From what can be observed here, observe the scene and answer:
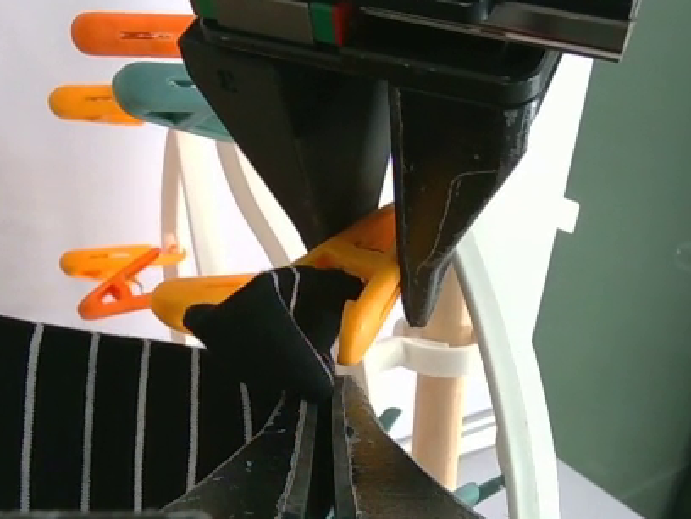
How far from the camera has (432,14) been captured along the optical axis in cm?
9.9

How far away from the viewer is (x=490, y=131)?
0.107 metres

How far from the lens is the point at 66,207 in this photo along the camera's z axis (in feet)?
1.503

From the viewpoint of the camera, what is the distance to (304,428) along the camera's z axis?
106mm

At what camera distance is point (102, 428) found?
0.193 meters

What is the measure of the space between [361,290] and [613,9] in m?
0.080

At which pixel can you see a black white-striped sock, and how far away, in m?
(5, 416), 0.195 m

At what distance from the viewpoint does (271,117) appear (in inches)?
5.10

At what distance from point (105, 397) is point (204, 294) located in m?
0.053

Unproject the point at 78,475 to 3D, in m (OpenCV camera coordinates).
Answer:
(-0.079, 0.064, 0.192)

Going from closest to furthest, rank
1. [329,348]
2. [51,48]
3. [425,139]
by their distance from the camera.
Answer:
[425,139]
[329,348]
[51,48]

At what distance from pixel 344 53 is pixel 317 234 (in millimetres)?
57

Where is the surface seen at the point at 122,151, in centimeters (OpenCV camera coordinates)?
(-15.6, -7.5, 46.7)

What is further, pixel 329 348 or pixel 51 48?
pixel 51 48

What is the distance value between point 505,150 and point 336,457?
5.6cm

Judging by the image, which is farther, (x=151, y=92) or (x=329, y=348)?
(x=151, y=92)

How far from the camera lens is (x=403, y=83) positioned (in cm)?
10.8

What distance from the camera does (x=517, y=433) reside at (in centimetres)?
17.5
